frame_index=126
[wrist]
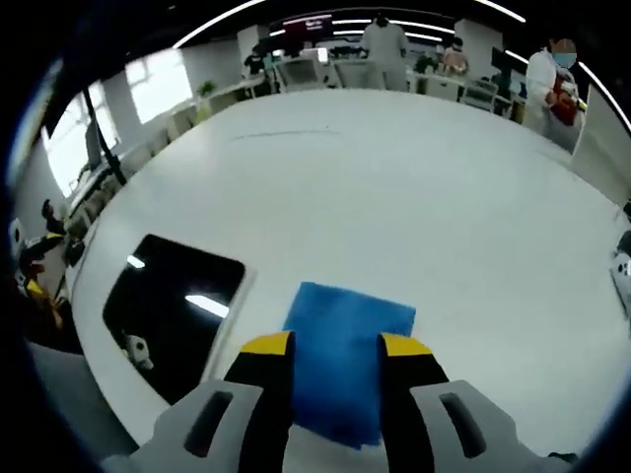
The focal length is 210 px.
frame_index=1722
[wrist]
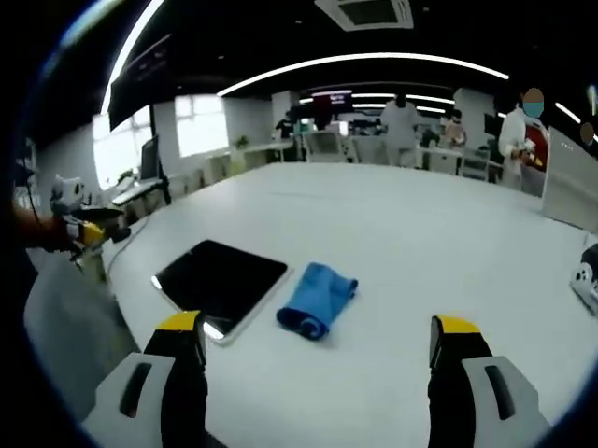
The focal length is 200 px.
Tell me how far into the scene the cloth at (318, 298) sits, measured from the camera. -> roughly 20.5 cm
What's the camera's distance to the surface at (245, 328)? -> roughly 20.4 cm
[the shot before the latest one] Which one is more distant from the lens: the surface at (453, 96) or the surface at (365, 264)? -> the surface at (453, 96)
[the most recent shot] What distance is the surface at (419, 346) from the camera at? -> roughly 16.0 cm
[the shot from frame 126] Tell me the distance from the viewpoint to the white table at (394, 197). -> roughly 23.2 cm
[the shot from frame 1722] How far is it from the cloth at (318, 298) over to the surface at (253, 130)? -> roughly 656.4 cm
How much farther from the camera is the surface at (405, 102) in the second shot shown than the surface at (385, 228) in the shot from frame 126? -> 164.9 cm
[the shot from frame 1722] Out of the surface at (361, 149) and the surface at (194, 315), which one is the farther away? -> the surface at (361, 149)
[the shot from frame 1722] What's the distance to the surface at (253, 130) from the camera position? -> roughly 559.7 cm
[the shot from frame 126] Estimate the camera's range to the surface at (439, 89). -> roughly 175.4 cm
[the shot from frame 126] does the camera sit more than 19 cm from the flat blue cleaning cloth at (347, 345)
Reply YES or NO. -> NO
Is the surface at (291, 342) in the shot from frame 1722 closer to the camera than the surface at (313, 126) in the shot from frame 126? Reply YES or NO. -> YES
